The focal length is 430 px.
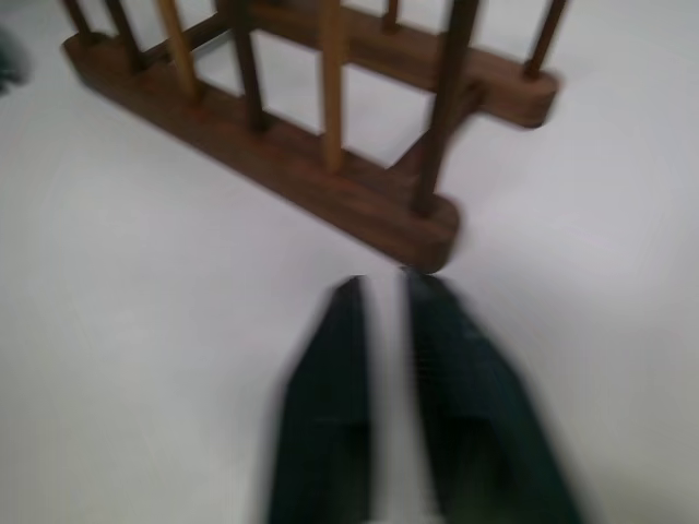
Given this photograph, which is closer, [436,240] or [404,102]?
[436,240]

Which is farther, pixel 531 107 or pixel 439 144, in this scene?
pixel 531 107

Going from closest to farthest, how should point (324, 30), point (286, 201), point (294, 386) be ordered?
point (294, 386)
point (324, 30)
point (286, 201)

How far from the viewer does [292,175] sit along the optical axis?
16.4 centimetres

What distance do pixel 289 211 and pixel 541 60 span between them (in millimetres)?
131

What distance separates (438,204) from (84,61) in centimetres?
19.0

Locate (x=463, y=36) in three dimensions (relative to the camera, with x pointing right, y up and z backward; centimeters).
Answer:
(2.9, 5.6, -10.5)

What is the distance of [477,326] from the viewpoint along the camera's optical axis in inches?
3.02

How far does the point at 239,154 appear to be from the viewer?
7.04 inches

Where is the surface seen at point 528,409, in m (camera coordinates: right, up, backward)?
(0.027, -0.022, -0.064)

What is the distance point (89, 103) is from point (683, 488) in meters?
0.29

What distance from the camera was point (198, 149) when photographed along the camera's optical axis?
0.657 ft

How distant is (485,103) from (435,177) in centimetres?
9.7

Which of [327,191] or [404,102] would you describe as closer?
[327,191]

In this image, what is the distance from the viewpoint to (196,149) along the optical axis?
202mm

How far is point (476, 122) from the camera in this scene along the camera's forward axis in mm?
210

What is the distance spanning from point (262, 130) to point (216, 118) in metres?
0.02

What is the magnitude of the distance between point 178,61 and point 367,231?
10.5 cm

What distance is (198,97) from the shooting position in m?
0.19

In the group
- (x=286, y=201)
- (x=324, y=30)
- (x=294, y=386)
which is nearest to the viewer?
(x=294, y=386)

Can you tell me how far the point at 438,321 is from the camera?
0.07m

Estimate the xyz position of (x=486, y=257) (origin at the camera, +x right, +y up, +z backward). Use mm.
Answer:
(54, 2, -163)

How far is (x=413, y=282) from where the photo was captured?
9.0 cm
